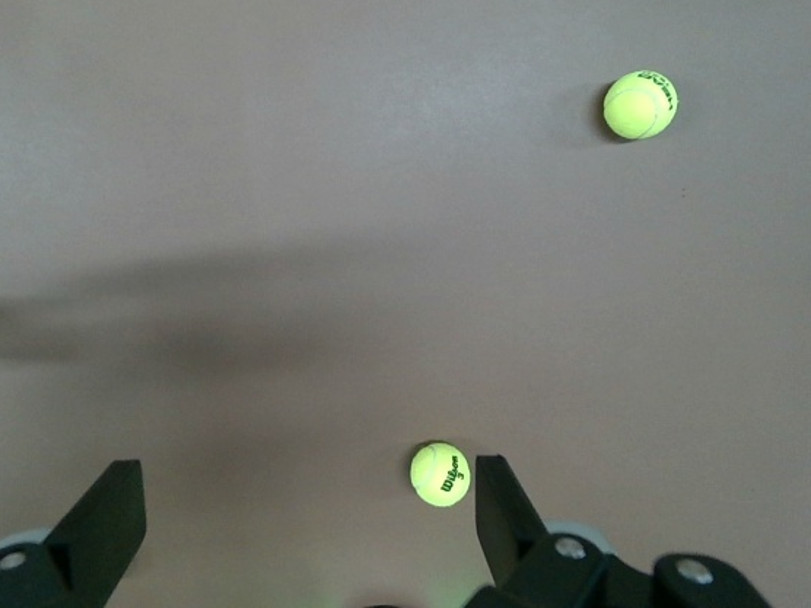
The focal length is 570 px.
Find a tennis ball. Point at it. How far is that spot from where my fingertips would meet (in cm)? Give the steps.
Where the fingertips would meet: at (310, 465), depth: about 16.4 cm
Tennis ball: at (439, 473), depth: about 62.3 cm
Ahead = object depth - fingertip depth = 62.3 - 16.4 = 45.9 cm
Right of the fingertips: about 11.2 cm
Down from the fingertips: about 17.6 cm
Distance = sqrt(ahead^2 + right^2 + down^2) = sqrt(45.9^2 + 11.2^2 + 17.6^2) = 50.4 cm
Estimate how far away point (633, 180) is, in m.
0.61
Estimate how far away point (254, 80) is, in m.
0.61
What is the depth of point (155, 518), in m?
0.72
